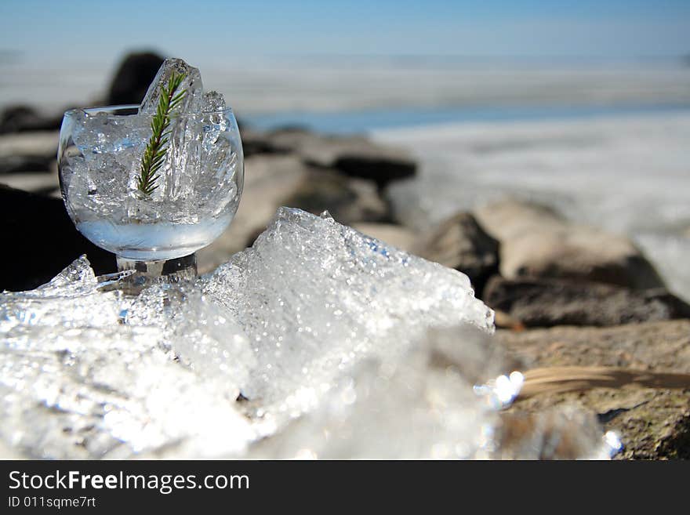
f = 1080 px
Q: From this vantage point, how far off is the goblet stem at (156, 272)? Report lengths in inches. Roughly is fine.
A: 20 inches from the camera.
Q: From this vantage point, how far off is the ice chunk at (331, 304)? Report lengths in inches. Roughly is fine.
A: 18 inches from the camera.
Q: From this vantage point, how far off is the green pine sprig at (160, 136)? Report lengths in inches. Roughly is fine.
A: 19 inches from the camera.
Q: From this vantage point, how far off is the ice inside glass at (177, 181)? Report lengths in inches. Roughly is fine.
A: 20 inches from the camera.
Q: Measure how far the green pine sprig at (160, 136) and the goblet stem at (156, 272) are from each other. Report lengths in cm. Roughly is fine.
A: Looks like 7 centimeters.
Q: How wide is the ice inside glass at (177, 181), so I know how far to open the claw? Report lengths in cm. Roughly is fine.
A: Probably around 7 centimeters.
